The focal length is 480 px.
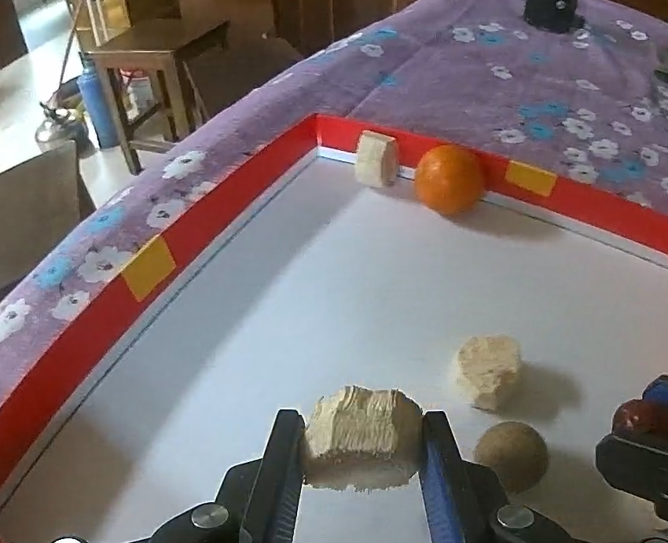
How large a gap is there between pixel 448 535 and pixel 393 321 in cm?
11.9

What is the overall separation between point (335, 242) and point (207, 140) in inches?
4.77

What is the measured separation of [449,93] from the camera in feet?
1.110

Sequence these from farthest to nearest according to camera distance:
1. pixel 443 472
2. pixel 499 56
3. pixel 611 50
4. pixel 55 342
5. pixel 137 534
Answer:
pixel 611 50, pixel 499 56, pixel 55 342, pixel 137 534, pixel 443 472

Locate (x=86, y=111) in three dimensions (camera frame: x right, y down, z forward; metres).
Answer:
(-1.006, -0.667, 1.717)

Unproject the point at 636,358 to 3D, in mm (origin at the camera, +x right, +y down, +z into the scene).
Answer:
(126, 34, 170)

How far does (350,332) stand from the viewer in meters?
0.186

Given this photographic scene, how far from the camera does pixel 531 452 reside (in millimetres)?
127

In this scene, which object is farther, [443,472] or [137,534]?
[137,534]

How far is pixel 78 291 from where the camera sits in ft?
0.683

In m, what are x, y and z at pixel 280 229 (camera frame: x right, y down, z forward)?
(-0.026, -0.020, 0.230)

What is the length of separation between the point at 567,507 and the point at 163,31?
1537mm

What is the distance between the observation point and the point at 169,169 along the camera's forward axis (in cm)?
26.4

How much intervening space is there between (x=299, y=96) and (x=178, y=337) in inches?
7.91

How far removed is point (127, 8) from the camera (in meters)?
1.691

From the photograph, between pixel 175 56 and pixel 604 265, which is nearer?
pixel 604 265

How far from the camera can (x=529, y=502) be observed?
0.434ft

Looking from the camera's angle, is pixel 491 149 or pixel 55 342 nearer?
pixel 55 342

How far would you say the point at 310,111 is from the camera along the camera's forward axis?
12.37 inches

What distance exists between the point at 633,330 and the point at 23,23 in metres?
4.446

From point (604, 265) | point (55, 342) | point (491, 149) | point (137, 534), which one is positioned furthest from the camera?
point (491, 149)

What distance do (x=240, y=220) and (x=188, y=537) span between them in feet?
0.583

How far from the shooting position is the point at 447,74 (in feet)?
1.181
